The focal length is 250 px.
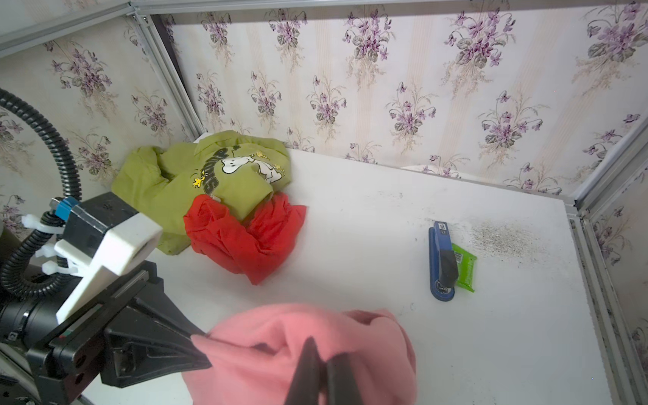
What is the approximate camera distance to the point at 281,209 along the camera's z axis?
60.1 centimetres

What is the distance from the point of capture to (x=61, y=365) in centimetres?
16.2

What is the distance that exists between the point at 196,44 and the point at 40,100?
0.42 m

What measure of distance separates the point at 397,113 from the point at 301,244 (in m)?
0.41

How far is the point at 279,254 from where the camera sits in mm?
534

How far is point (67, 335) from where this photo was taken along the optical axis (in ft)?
0.56

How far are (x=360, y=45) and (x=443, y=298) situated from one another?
21.75 inches

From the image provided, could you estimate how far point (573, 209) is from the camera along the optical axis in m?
0.61

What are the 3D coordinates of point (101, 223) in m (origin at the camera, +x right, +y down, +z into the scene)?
(-0.141, 0.012, 0.159)

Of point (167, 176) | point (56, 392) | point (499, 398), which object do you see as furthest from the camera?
point (167, 176)

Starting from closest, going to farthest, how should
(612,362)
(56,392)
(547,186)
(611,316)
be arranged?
(56,392) → (612,362) → (611,316) → (547,186)

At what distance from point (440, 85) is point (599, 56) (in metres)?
0.26

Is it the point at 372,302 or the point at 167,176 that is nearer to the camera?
the point at 372,302

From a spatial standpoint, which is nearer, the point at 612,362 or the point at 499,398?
the point at 499,398

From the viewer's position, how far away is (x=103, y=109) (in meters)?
0.71

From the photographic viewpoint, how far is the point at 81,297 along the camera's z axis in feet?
0.58

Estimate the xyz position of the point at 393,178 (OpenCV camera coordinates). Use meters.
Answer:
(0.191, -0.061, 0.703)

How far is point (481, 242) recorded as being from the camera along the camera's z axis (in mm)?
548

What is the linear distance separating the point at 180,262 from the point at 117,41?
61.3 cm

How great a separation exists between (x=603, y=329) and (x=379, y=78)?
2.077 ft

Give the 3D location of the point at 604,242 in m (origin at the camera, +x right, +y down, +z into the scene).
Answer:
(0.607, 0.081, 0.562)

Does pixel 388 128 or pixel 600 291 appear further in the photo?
pixel 388 128

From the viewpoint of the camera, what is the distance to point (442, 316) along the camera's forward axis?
0.46 m
